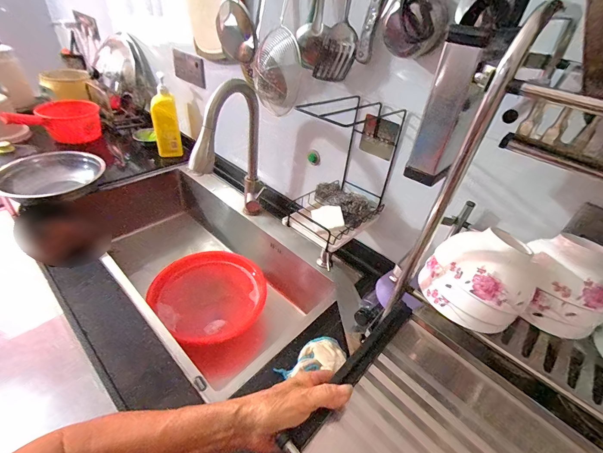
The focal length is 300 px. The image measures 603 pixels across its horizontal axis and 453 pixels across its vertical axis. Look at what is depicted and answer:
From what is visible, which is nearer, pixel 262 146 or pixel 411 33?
pixel 411 33

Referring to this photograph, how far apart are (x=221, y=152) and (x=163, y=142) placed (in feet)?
0.687

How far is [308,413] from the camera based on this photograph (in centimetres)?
30.0

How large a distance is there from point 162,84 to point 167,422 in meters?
1.039

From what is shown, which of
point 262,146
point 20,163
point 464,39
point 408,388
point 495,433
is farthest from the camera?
point 20,163

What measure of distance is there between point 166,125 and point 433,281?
1047 millimetres

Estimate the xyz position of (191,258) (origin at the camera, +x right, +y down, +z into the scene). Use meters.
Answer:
(-0.334, 0.097, 0.906)

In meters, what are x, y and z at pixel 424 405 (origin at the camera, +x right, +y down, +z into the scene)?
(0.272, 0.395, 0.660)

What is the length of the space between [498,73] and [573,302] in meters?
0.305

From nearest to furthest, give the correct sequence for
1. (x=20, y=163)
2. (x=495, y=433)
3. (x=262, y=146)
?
1. (x=495, y=433)
2. (x=262, y=146)
3. (x=20, y=163)

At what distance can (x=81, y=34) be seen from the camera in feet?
4.929

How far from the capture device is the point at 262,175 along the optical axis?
86.9 centimetres

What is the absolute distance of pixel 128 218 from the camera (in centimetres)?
104.9

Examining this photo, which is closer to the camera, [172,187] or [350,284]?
[350,284]

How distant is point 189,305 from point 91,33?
149.4 cm

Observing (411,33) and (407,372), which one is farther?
(407,372)

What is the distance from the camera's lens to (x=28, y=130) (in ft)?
3.431

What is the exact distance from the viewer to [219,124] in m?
1.078

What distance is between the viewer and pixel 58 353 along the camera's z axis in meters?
1.292

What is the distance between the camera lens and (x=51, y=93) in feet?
4.172

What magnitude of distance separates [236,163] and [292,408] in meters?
1.066

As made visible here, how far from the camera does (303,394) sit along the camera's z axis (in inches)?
11.94

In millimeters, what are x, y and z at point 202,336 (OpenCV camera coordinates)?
(-242, 268, 731)
